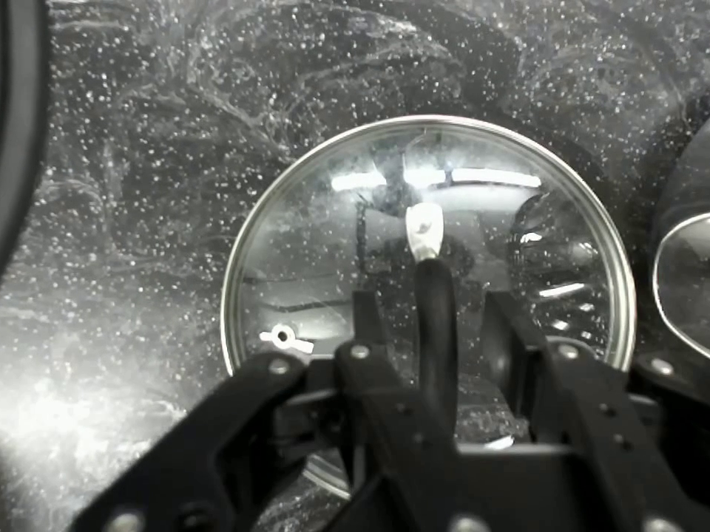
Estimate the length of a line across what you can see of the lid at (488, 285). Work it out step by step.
Actual span ≈ 16.7 cm
Edge pixels: (250, 214), (634, 330)
Apparent span = √((634 − 250)² + (330 − 214)²) = 401 px
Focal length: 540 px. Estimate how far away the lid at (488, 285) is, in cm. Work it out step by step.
Distance = focal length × actual span / apparent span = 540 × 16.7 / 401 = 22.5 cm
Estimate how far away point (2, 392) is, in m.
0.257
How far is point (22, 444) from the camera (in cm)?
26.1
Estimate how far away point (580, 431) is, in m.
0.092
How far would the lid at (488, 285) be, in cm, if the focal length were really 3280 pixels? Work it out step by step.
Distance = focal length × actual span / apparent span = 3280 × 16.7 / 401 = 136.6 cm
